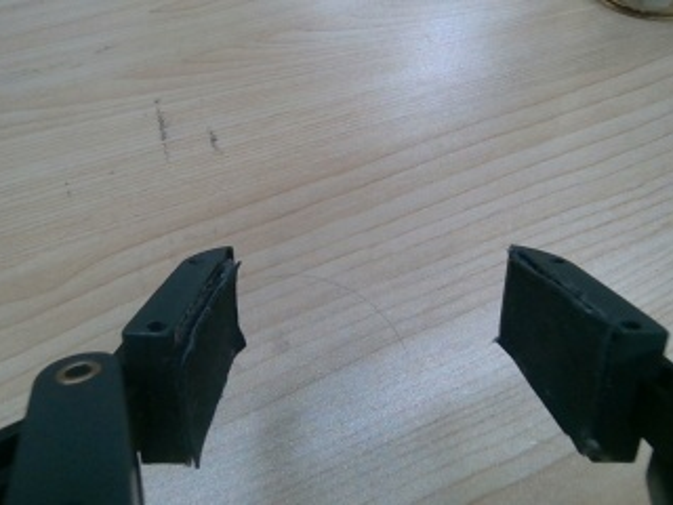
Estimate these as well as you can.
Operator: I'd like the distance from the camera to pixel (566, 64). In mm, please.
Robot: 221 millimeters
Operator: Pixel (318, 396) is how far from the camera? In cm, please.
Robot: 13.9 centimeters
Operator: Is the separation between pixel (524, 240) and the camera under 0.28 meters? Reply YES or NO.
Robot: YES
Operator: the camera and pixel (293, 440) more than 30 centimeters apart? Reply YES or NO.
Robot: NO
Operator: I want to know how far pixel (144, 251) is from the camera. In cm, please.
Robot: 17.0 centimeters
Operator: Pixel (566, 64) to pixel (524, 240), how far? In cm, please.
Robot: 11.0 centimeters
